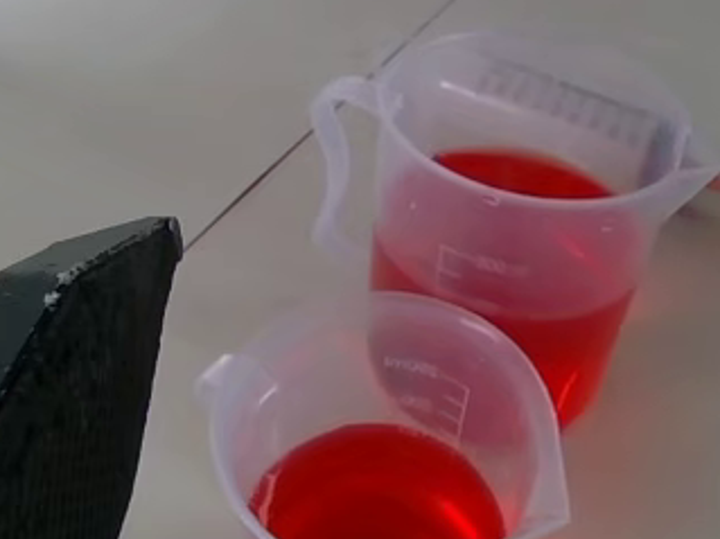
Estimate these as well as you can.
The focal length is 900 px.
What is the depth value of the spot at pixel (89, 377)?
[A] 4.7 centimetres
[B] 12.5 centimetres
[C] 2.9 centimetres
[D] 7.6 centimetres
[D] 7.6 centimetres
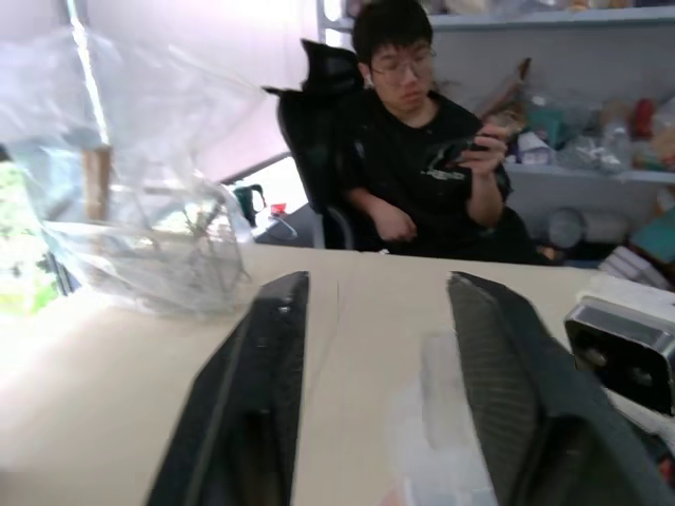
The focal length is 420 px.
What is the depth value of the spot at pixel (69, 216)?
[A] 86.7 centimetres
[B] 43.2 centimetres
[B] 43.2 centimetres
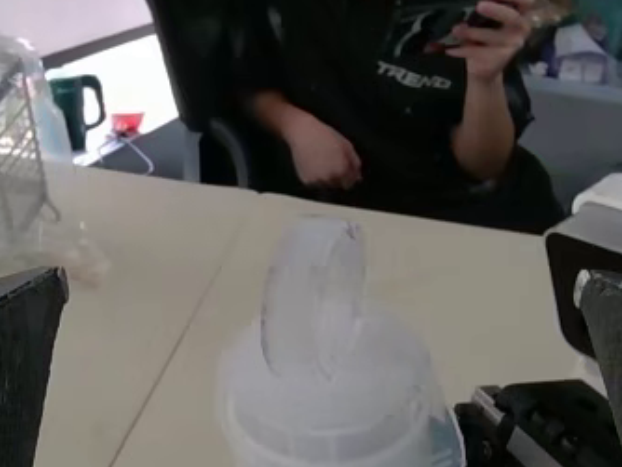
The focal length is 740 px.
What is the depth value of the spot at pixel (36, 378)?
[A] 5.2 centimetres
[B] 8.6 centimetres
[C] 14.3 centimetres
[B] 8.6 centimetres
